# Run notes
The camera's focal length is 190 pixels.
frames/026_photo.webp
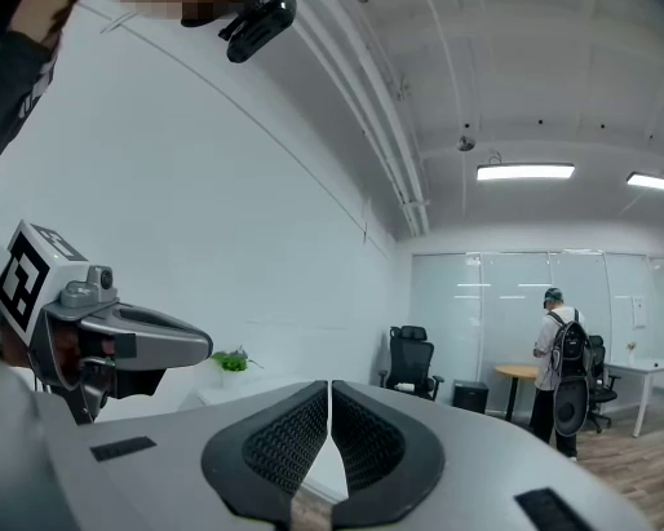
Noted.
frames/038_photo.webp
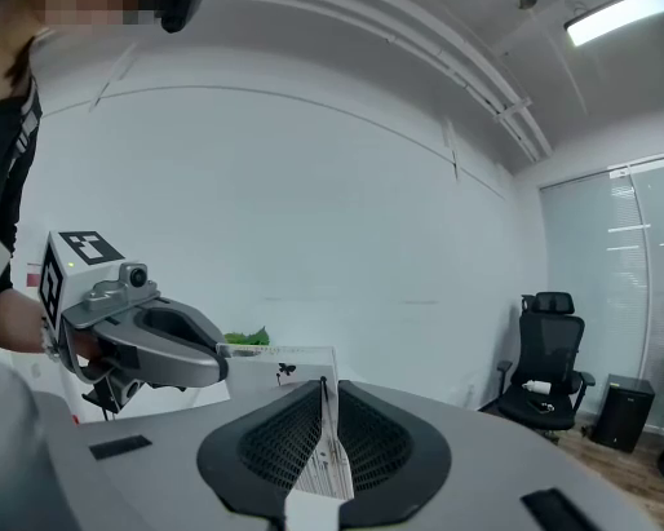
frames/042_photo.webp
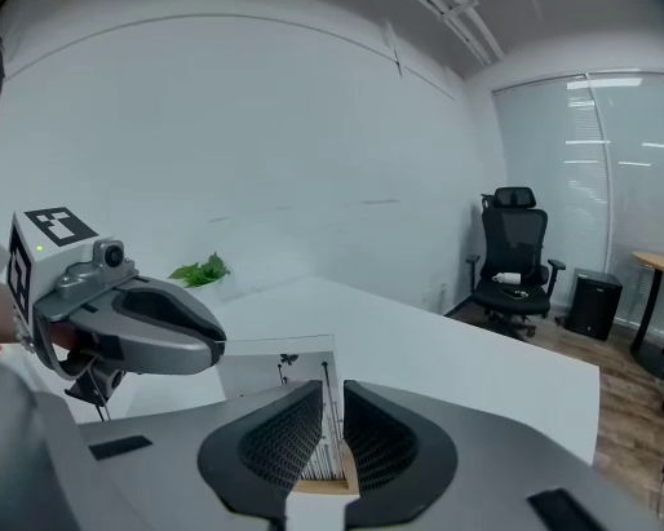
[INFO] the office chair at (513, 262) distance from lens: 1.14 m
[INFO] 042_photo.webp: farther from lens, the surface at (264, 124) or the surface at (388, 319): The surface at (264, 124)
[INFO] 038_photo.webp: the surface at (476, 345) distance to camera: 1.20 m
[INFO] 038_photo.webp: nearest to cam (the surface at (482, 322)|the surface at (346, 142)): The surface at (346, 142)
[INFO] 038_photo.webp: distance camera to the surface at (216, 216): 0.75 m
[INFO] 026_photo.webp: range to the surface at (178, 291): 0.65 m
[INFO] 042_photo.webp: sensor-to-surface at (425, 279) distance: 1.33 m
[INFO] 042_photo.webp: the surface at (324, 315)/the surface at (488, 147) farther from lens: The surface at (488, 147)
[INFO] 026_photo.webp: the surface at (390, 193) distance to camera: 3.06 m
